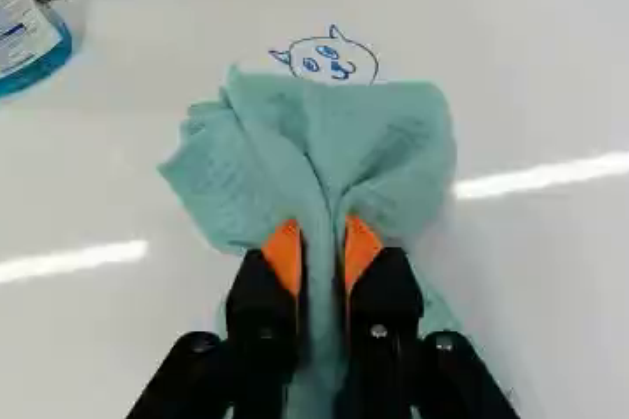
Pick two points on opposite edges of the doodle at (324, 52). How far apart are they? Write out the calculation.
Physical size ≈ 10.0 cm
Edge pixels: (270, 50), (375, 55)
Apparent size = √((375 - 270)² + (55 - 50)²) = 105 px
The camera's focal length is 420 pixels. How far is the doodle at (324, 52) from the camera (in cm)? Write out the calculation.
Depth = focal length · physical size / apparent size = 420 · 10.0 / 105 = 40.0 cm
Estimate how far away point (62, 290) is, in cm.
30.7
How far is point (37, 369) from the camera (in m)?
0.28
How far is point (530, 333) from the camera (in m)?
0.26
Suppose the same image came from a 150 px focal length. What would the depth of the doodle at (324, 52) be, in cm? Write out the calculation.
Depth = focal length · physical size / apparent size = 150 · 10.0 / 105 = 14.3 cm
